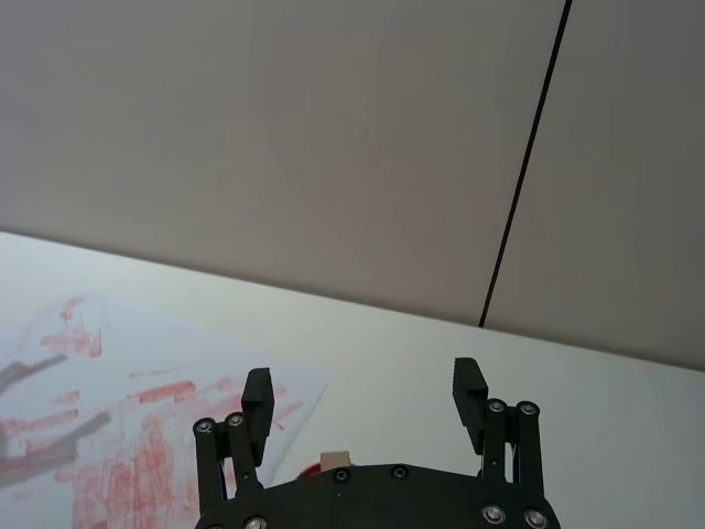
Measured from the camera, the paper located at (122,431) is 31.9 centimetres away.
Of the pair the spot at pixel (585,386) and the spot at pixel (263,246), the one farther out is the spot at pixel (263,246).
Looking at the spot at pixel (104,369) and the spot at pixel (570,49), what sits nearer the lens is the spot at pixel (570,49).
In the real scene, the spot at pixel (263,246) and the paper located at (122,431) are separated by 21.1 centimetres, point to point.
